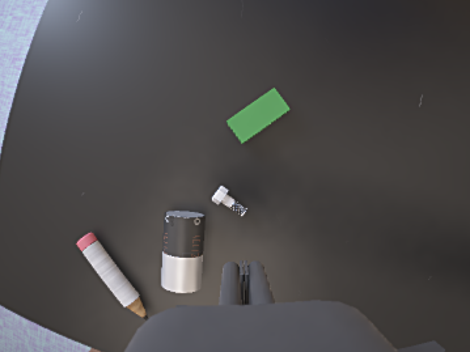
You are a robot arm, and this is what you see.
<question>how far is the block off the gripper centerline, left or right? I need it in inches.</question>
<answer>0.6 inches right</answer>
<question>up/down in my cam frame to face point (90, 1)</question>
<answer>up</answer>
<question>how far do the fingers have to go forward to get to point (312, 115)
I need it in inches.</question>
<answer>5.1 inches</answer>
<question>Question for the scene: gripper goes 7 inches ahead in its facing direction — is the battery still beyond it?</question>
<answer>no</answer>
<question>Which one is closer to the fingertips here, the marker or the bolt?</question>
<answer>the bolt</answer>
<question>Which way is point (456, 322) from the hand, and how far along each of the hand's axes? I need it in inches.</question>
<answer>9.3 inches right, 4.5 inches down, 5.0 inches forward</answer>
